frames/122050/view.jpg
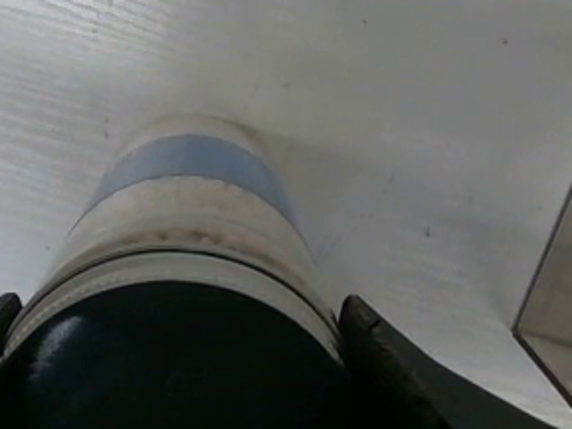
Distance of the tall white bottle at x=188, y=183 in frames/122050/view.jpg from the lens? The tall white bottle at x=188, y=183 in frames/122050/view.jpg appears at a camera distance of 0.158 metres.
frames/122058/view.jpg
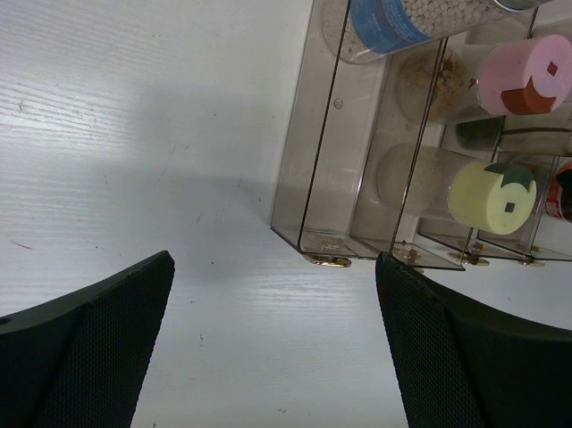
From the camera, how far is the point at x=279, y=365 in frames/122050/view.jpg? As far as I can tell, the point at x=279, y=365 in frames/122050/view.jpg is 0.108 metres from the camera.
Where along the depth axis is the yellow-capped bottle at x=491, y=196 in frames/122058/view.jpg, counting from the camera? Looking through the camera, the yellow-capped bottle at x=491, y=196 in frames/122058/view.jpg is about 0.224 metres away.
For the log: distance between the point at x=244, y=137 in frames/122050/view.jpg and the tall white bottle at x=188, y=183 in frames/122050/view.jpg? The distance from the point at x=244, y=137 in frames/122050/view.jpg to the tall white bottle at x=188, y=183 in frames/122050/view.jpg is 0.088 metres.
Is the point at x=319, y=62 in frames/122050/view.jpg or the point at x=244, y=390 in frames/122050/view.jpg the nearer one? Of the point at x=319, y=62 in frames/122050/view.jpg and the point at x=244, y=390 in frames/122050/view.jpg, nearest the camera position is the point at x=244, y=390 in frames/122050/view.jpg.
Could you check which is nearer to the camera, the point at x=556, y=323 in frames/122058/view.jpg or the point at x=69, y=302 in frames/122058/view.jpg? Between the point at x=556, y=323 in frames/122058/view.jpg and the point at x=69, y=302 in frames/122058/view.jpg, the one more in the foreground is the point at x=69, y=302 in frames/122058/view.jpg.
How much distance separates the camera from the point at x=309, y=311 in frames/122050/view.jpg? From where the picture was taken, the point at x=309, y=311 in frames/122050/view.jpg is about 0.117 metres away.
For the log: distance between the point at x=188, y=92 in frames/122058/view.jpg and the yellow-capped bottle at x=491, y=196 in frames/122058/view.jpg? The vector from the point at x=188, y=92 in frames/122058/view.jpg to the yellow-capped bottle at x=491, y=196 in frames/122058/view.jpg has a length of 0.216 metres.
